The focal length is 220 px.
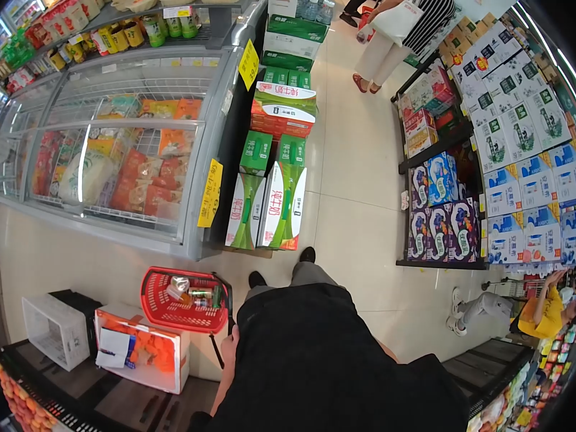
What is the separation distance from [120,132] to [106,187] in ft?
0.908

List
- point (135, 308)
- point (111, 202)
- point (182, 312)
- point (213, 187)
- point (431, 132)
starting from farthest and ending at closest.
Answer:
point (431, 132) > point (135, 308) > point (182, 312) > point (111, 202) > point (213, 187)

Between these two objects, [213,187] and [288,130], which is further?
[288,130]

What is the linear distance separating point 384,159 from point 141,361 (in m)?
2.357

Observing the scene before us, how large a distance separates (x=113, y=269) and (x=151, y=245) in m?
1.062

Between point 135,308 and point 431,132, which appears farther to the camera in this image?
point 431,132

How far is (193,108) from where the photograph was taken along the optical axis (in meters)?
0.901

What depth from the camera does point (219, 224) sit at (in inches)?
41.83

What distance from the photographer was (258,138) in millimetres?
954

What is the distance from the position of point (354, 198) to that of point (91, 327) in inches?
82.44

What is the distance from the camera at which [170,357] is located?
1055 mm

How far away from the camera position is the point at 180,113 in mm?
898

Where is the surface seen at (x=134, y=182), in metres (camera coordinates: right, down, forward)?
(-0.689, -0.157, 0.815)

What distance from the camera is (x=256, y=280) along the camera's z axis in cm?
136.3

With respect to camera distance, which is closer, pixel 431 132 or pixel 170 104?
pixel 170 104

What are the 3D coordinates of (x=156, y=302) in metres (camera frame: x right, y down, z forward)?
(-0.734, 0.492, 1.019)

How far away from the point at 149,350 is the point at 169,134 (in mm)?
1384

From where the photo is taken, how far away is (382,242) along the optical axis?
5.146 ft

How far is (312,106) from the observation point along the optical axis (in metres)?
0.868

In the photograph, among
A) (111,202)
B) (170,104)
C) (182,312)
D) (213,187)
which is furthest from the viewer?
(182,312)

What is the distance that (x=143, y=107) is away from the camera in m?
0.885

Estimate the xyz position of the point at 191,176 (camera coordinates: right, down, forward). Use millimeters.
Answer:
(-286, -118, 606)

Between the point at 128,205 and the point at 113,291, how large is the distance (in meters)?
0.931
